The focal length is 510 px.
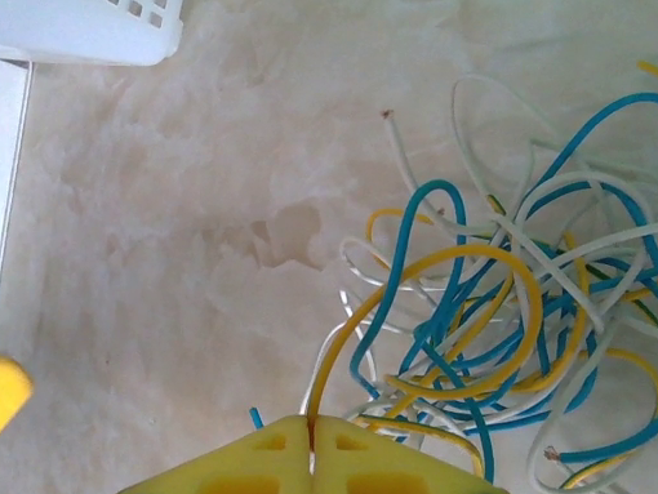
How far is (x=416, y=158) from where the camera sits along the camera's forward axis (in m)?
0.176

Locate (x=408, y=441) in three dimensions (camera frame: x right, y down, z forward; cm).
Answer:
(2.5, 6.2, 16.1)

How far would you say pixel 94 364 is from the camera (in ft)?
0.986

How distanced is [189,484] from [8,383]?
158 millimetres

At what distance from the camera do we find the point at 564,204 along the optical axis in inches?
5.66

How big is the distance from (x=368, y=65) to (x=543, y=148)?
3.01 inches

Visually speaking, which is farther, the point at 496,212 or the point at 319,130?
the point at 319,130

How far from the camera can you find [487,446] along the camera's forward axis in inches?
5.36

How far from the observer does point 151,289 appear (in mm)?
270

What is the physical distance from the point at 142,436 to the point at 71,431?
3.28 inches

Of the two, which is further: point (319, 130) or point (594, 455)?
point (319, 130)

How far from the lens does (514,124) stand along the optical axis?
15.5 cm

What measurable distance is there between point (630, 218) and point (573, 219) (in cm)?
1.4

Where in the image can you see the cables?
(512,312)

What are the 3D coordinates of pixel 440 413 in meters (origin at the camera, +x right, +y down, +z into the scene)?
(0.030, 0.045, 0.137)

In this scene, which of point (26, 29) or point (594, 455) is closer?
point (594, 455)

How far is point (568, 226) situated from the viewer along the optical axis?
0.142 m

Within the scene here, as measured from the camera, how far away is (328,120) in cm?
20.3
